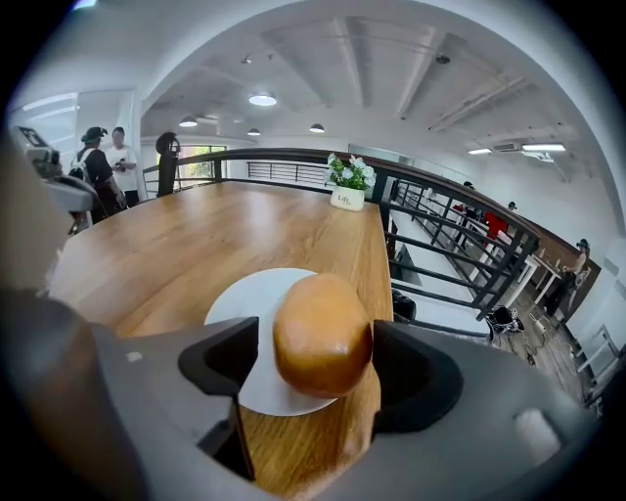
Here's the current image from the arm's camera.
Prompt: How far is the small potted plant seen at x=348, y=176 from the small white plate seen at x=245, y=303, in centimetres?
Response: 44.9 cm.

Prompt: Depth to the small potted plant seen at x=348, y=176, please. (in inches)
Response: 17.2 in.

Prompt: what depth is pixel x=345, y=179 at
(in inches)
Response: 17.7 in.

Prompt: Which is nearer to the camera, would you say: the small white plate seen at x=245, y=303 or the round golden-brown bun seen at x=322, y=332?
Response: The round golden-brown bun.

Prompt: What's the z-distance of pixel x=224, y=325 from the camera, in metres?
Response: 0.061 m.

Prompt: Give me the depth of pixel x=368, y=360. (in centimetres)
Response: 7.3 cm.

